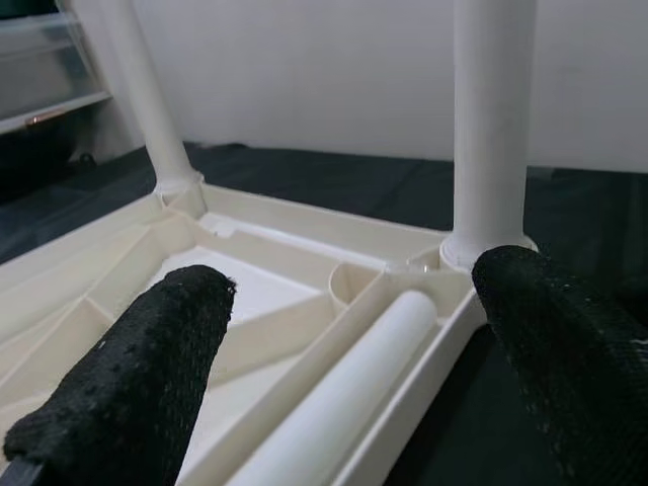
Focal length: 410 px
[request] Quick one: the spot at (297,88) or the spot at (381,326), which is farther out from the camera? Reply in plain English.
[reply] Looking at the spot at (381,326) and the spot at (297,88), the one further back is the spot at (297,88).
[request] Tell me the distance from the camera to the spot at (498,320). Reply in plain English.
[reply] The spot at (498,320) sits 9 cm from the camera.
[request] Looking at this photo, is the spot at (484,449) or the spot at (56,327) farther from where the picture was taken? Reply in plain English.
[reply] Depth comparison of the spot at (484,449) and the spot at (56,327): the farther is the spot at (56,327).
[request] In this picture, how far from the camera is the spot at (582,27)? Reply in plain English.
[reply] Looking through the camera, the spot at (582,27) is about 35 cm away.
[request] How far away does the spot at (157,365) sit from the point where this was shot? Reply in plain English.
[reply] The photo places the spot at (157,365) at a depth of 6 cm.
